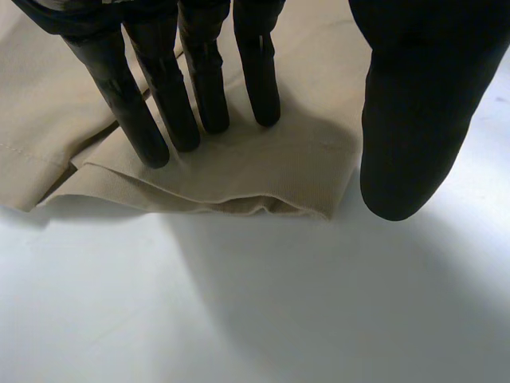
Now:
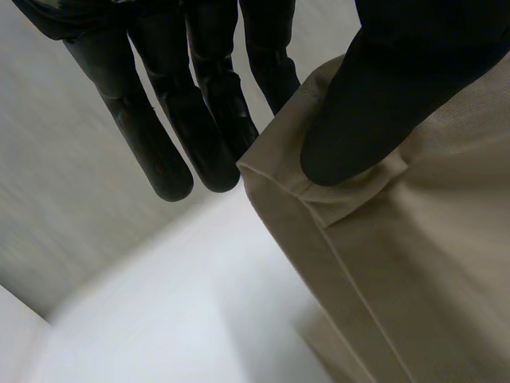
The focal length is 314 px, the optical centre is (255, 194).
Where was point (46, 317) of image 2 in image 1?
out of view
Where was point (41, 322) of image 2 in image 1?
out of view
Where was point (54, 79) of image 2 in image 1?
out of view
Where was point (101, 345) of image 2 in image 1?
out of view
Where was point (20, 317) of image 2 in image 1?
out of view
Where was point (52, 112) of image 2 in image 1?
out of view
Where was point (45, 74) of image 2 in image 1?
out of view
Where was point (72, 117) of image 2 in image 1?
out of view
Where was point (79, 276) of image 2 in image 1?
out of view
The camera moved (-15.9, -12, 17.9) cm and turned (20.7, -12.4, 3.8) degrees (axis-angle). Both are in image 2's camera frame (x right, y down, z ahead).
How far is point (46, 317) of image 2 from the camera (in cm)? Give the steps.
Match in image 1: out of view, so can't triangulate
Depth ≈ 58.3 cm
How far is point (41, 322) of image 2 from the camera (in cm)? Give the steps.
Match in image 1: out of view, so can't triangulate
Depth ≈ 56.0 cm
